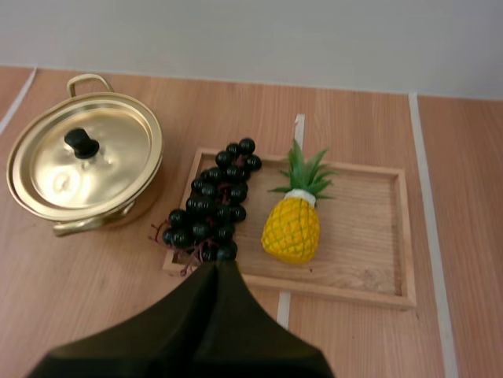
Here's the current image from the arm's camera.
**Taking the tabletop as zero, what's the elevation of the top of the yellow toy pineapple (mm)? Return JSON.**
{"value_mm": 67}

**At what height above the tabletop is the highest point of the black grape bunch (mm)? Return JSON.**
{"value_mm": 68}

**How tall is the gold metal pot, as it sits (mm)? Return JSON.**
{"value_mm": 100}

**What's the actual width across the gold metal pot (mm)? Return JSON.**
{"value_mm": 169}

